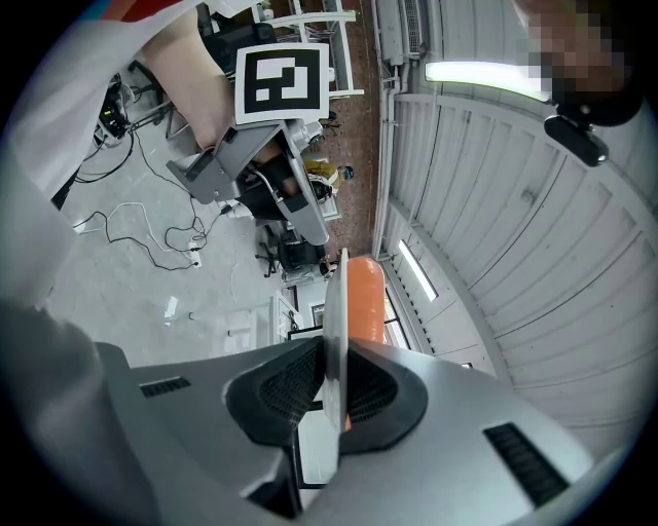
Say which is more distant from the camera: the point at (239, 277) or the point at (362, 177).

the point at (362, 177)

am i right that the point at (248, 282) is further from camera than the point at (386, 189)
Answer yes or no.

no

How distant is the point at (239, 277) from the point at (462, 179)?

2.99 m

In the actual world, the point at (248, 282) is how far from the point at (386, 189)?

2.91 m

How much more distant than the point at (462, 179) is the point at (433, 176)?

0.45 m

what depth is the point at (440, 191) at

1.80 m

